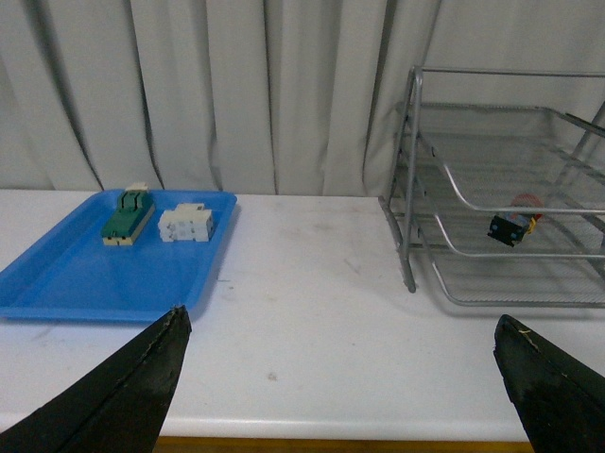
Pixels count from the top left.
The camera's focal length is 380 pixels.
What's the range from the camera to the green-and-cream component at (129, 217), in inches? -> 24.1 in
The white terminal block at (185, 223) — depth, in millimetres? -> 590 mm
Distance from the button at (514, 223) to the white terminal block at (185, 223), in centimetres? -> 47.5 cm
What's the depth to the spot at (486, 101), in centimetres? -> 63.2 cm
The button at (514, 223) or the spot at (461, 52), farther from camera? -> the spot at (461, 52)
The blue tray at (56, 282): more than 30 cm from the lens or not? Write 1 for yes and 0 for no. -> 1
